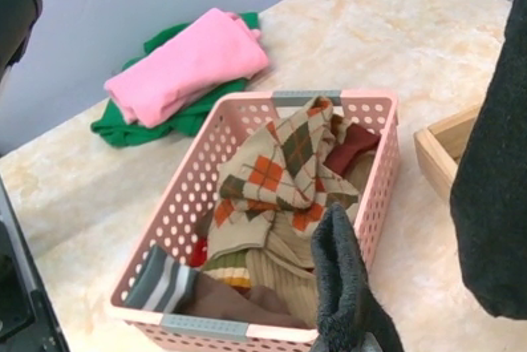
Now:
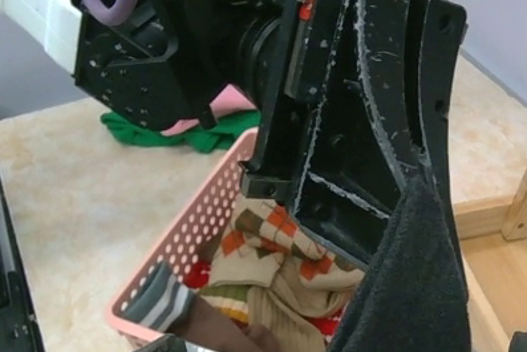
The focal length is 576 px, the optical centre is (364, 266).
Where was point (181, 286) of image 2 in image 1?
[181, 266]
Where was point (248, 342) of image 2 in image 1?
[250, 304]
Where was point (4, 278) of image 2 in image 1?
[27, 298]
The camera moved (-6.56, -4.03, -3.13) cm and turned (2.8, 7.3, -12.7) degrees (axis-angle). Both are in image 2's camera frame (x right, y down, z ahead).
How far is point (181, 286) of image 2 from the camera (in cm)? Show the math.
Same point in image 1: (181, 266)
Lens distortion: small
With the camera's turn undone = (181, 266) rotated by (-2.8, -7.3, 12.7) degrees = (99, 244)
Shift in x = 99 - 181 = -82 px
Pixels from centre = 99 - 364 = -265 px
Depth = (focal length * move right - pixels from centre * move ahead) / shift = (576 * (-6.56) - (-265) * (-3.13)) / (-82) = (-3778.56 - 829.45) / (-82) = -4608.01 / (-82) = 56.2 cm
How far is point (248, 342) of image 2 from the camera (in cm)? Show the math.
Same point in image 1: (250, 304)
Lens distortion: small
With the camera's turn undone = (250, 304) rotated by (-2.8, -7.3, 12.7) degrees = (162, 299)
Shift in x = 162 - 248 = -86 px
Pixels from centre = 162 - 364 = -202 px
Depth = (focal length * move right - pixels from centre * move ahead) / shift = (576 * (-6.56) - (-202) * (-3.13)) / (-86) = (-3778.56 - 632.26) / (-86) = -4410.82 / (-86) = 51.3 cm
